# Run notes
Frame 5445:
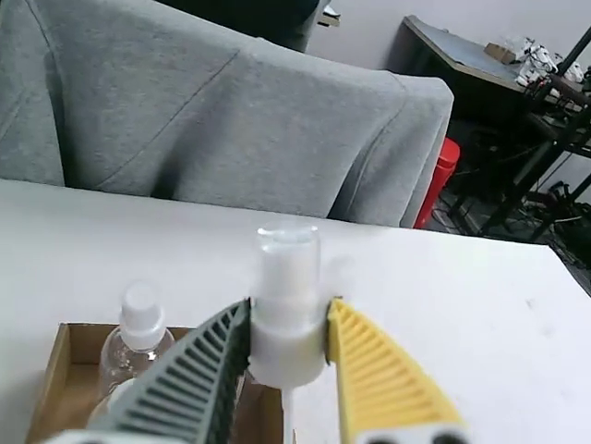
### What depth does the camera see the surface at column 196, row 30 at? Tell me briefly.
I'd estimate 35.6 centimeters.

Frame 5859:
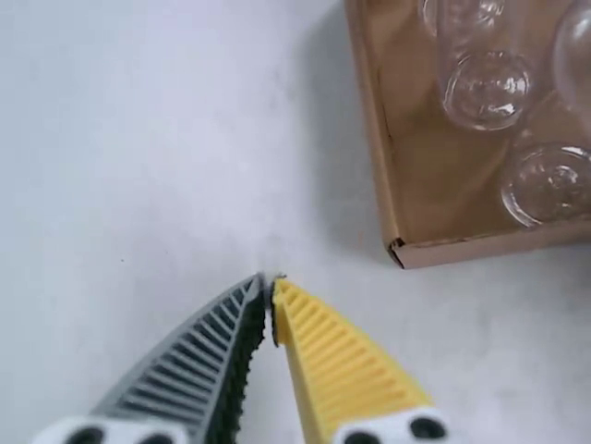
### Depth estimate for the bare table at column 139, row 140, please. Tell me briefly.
24.0 centimeters from the camera.

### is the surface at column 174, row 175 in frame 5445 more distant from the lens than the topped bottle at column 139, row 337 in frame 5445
yes

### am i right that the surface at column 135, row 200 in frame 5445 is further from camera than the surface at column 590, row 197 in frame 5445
no

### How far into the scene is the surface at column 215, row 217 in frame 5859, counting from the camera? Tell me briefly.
About 21.1 centimeters from the camera.

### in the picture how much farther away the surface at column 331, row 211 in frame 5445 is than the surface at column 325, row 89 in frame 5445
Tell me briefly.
Depth difference is 13.9 centimeters.

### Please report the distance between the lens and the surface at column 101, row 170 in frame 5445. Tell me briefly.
Approximately 44.1 centimeters.

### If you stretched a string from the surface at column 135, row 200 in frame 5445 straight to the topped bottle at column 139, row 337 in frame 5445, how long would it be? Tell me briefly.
About 27.6 centimeters apart.

